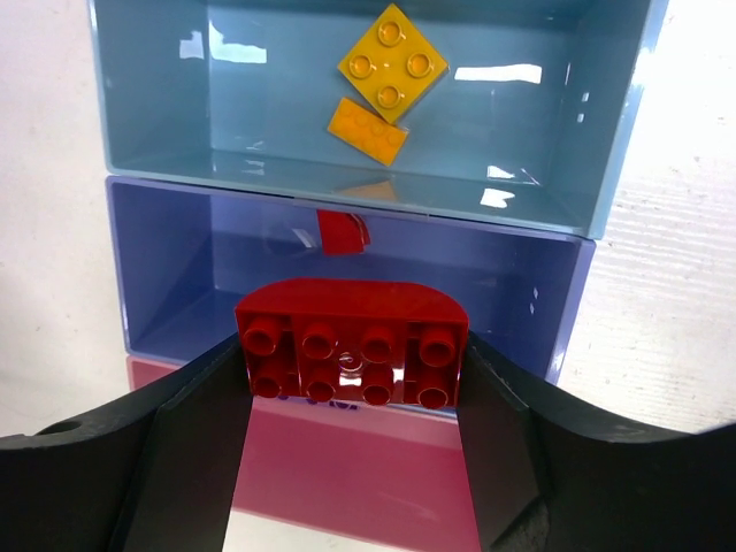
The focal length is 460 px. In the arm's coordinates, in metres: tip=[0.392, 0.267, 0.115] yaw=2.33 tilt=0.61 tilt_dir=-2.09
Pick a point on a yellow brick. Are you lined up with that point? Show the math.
Yellow brick: pixel (392, 66)
Where the gripper would land, going straight down: (354, 338)
Gap right in the picture ~ 0.004 m
Gap up in the picture ~ 0.090 m
Picture right, in the arm's axes = (cos(yaw), sin(yaw)) = (cos(2.33), sin(2.33)) = (-0.688, 0.725)
Picture up, in the arm's axes = (-sin(yaw), cos(yaw)) = (-0.725, -0.688)
Move = gap right * picture right + gap up * picture up = 0.004 * (-0.688, 0.725) + 0.090 * (-0.725, -0.688) = (-0.068, -0.059) m
Goal = tip + move = (0.392, 0.267) + (-0.068, -0.059) = (0.324, 0.208) m
Distance to move = sqrt((-0.068)**2 + (-0.059)**2) = 0.090 m
Lined up (within 0.02 m)? 0.090 >= 0.02, so no
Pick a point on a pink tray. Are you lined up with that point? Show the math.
Pink tray: pixel (361, 472)
Where the gripper would land, going straight down: (354, 338)
Gap right in the picture ~ -0.013 m
Gap up in the picture ~ -0.099 m
Picture right, in the arm's axes = (cos(yaw), sin(yaw)) = (cos(2.33), sin(2.33)) = (-0.688, 0.725)
Picture up, in the arm's axes = (-sin(yaw), cos(yaw)) = (-0.725, -0.688)
Move = gap right * picture right + gap up * picture up = -0.013 * (-0.688, 0.725) + (-0.099) * (-0.725, -0.688) = (0.081, 0.059) m
Goal = tip + move = (0.392, 0.267) + (0.081, 0.059) = (0.473, 0.326) m
Distance to move = sqrt(0.081**2 + 0.059**2) = 0.100 m
Lined up (within 0.02 m)? 0.100 >= 0.02, so no
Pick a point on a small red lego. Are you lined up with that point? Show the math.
Small red lego: pixel (376, 344)
Where the gripper would land, going straight down: (354, 338)
Gap right in the picture ~ 0.012 m
Gap up in the picture ~ 0.010 m
Picture right, in the arm's axes = (cos(yaw), sin(yaw)) = (cos(2.33), sin(2.33)) = (-0.688, 0.725)
Picture up, in the arm's axes = (-sin(yaw), cos(yaw)) = (-0.725, -0.688)
Move = gap right * picture right + gap up * picture up = 0.012 * (-0.688, 0.725) + 0.010 * (-0.725, -0.688) = (-0.016, 0.002) m
Goal = tip + move = (0.392, 0.267) + (-0.016, 0.002) = (0.376, 0.269) m
Distance to move = sqrt((-0.016)**2 + 0.002**2) = 0.016 m
Lined up (within 0.02 m)? 0.016 < 0.02, so yes
